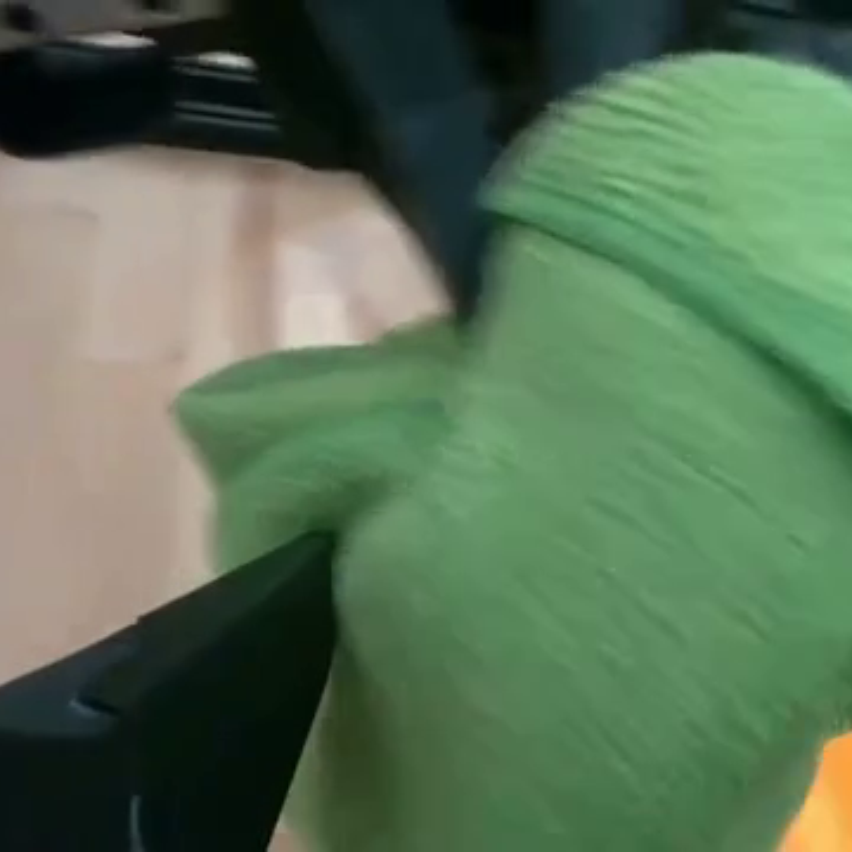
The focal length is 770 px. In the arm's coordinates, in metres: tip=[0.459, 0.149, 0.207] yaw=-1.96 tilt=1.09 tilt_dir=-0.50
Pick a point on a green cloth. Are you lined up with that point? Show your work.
Green cloth: at (711, 450)
Going straight down, the gripper lands at: (597, 559)
Gap right in the picture ≈ -0.002 m
Gap up in the picture ≈ -0.013 m (measured parallel to the ground, though from here the point appears above the landing spot)
Picture right, in the arm's axes = (cos(yaw), sin(yaw)) = (cos(-1.96), sin(-1.96)) = (-0.379, -0.925)
Picture up, in the arm's axes = (-sin(yaw), cos(yaw)) = (0.925, -0.379)
Move = gap right × picture right + gap up × picture up = -0.002 × (-0.379, -0.925) + (-0.013) × (0.925, -0.379) = (-0.011, 0.007) m
Goal = tip + move = (0.459, 0.149) + (-0.011, 0.007) = (0.448, 0.156) m
Length of the move = √((-0.011)² + 0.007²) = 0.013 m
Lined up (within 0.02 m)? 0.013 < 0.02, so yes
